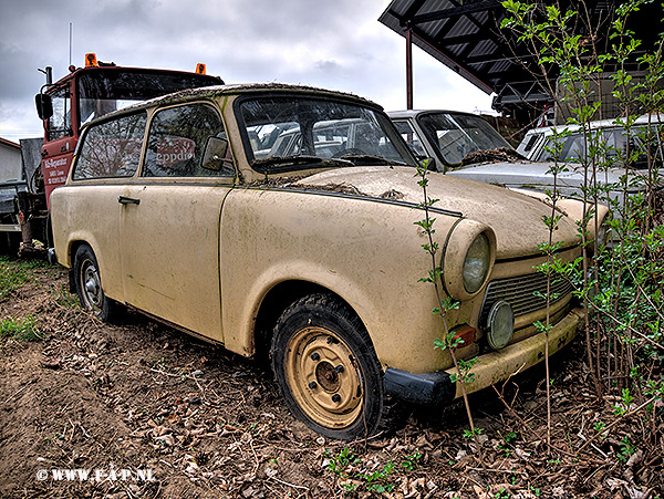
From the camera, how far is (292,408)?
2.84m

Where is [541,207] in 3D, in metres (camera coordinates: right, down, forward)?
(1.24, -0.25, 3.14)

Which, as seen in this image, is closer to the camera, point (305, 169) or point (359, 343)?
point (359, 343)

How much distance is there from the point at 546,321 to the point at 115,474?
86.1 inches

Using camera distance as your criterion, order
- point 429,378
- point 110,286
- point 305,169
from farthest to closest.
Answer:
point 110,286 → point 305,169 → point 429,378

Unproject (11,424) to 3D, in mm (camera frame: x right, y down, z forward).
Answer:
(-1773, 968, 2945)

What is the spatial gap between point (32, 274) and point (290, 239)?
19.3 ft

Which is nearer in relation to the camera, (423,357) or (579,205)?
(423,357)

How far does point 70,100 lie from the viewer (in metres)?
6.93

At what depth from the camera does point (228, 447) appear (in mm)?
2689

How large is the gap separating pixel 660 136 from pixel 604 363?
53.3 inches

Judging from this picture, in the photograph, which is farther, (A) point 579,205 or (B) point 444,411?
(A) point 579,205

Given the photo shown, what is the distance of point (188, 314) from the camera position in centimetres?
328

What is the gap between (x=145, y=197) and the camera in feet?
11.7

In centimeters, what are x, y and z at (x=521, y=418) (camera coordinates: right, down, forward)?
(94, 84, 263)

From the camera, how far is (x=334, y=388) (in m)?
2.67

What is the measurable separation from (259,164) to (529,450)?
2018mm

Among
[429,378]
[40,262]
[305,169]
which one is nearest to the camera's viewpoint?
[429,378]

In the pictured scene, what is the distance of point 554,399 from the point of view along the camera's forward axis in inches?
111

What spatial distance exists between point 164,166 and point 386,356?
2178 millimetres

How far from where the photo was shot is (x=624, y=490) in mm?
2080

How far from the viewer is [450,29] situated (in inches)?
575

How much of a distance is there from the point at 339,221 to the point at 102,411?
179cm
